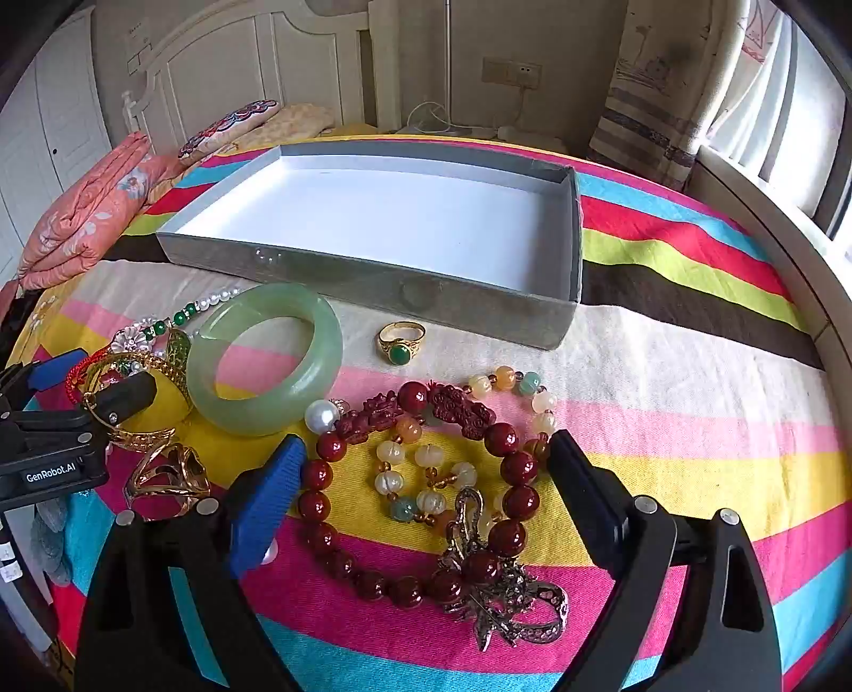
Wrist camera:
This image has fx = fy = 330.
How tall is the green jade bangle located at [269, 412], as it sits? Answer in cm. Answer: 1.9 centimetres
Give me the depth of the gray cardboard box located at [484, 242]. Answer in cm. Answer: 19.7 centimetres
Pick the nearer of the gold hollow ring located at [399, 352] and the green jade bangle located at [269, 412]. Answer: The green jade bangle
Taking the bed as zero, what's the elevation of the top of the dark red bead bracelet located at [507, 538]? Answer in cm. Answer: 2.0 centimetres
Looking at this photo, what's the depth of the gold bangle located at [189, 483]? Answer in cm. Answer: 9.7 centimetres
